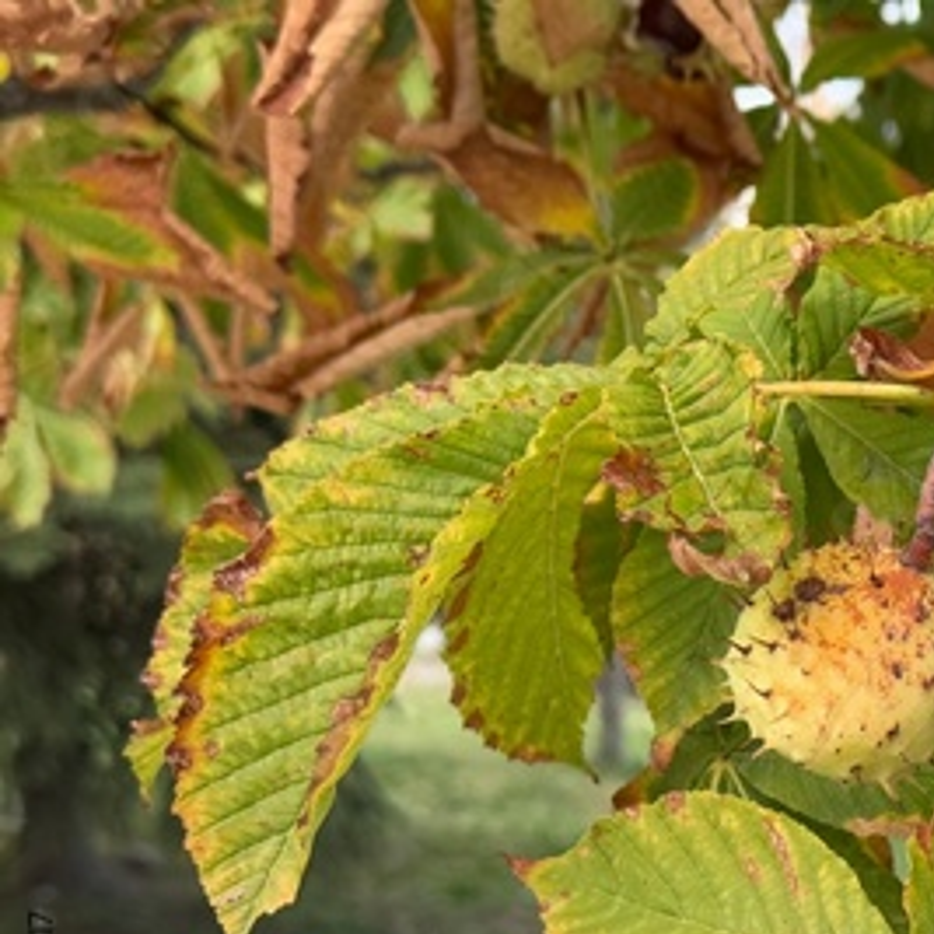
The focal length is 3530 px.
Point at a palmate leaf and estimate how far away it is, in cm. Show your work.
Position in the image: (330, 617)
Edges: (204, 883), (470, 379)
Apparent span = √((470 - 204)² + (883 - 379)²) = 570 px
True span ≈ 11.5 cm
Distance = focal length × true span / apparent span = 3530 × 11.5 / 570 = 71.2 cm
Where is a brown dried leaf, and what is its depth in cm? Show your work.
Position in the image: (341, 355)
Edges: (232, 397), (470, 309)
Apparent span = √((470 - 232)² + (397 - 309)²) = 254 px
True span ≈ 8.3 cm
Distance = focal length × true span / apparent span = 3530 × 8.3 / 254 = 115.4 cm
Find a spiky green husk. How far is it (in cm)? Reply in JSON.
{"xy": [851, 662], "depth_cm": 71.2}
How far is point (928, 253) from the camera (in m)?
0.744
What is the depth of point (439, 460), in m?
0.726
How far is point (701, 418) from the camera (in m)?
0.731
